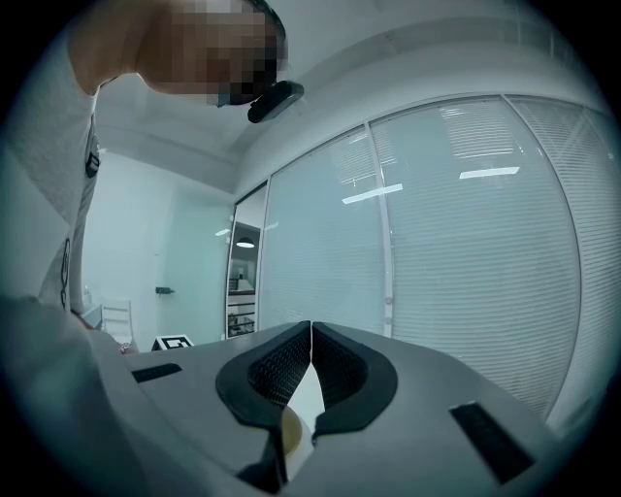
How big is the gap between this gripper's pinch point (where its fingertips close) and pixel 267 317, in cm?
127.8

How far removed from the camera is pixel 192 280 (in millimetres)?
1546

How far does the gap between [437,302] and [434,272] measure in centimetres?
13.8

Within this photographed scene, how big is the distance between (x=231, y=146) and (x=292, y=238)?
2.35 meters

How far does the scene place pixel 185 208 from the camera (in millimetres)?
1565

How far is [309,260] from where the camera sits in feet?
3.32

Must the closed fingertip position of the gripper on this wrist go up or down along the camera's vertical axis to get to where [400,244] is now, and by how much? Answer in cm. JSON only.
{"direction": "up", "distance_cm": 6.7}

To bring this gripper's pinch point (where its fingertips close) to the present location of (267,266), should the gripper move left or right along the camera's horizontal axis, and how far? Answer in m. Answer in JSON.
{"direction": "left", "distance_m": 0.389}

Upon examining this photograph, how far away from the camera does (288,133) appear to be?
1509 millimetres

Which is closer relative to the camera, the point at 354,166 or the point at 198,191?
the point at 354,166

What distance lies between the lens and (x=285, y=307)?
1.07m

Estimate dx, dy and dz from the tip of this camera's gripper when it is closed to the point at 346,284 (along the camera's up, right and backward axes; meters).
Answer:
(-0.166, 0.216, -0.707)

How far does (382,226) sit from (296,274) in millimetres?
670

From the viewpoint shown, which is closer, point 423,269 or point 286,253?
point 423,269

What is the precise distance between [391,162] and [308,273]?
90.1cm

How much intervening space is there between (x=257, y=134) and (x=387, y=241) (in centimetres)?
262.2

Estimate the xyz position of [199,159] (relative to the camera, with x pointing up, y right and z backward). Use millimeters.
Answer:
(1354, -1724, -1737)

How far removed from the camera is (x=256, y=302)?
1.30 m

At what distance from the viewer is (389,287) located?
650 millimetres

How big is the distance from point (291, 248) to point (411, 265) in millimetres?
828

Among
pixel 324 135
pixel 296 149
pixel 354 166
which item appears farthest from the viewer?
pixel 296 149

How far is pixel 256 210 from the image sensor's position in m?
2.07

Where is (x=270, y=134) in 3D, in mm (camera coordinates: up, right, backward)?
(1684, -605, -1826)

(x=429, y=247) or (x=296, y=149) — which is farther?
(x=296, y=149)

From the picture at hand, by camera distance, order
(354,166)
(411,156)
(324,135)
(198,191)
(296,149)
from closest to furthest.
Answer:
1. (411,156)
2. (354,166)
3. (324,135)
4. (296,149)
5. (198,191)

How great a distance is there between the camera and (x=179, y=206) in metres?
1.50

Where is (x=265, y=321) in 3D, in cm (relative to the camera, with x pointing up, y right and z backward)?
(-67.1, -40.6, -119.4)
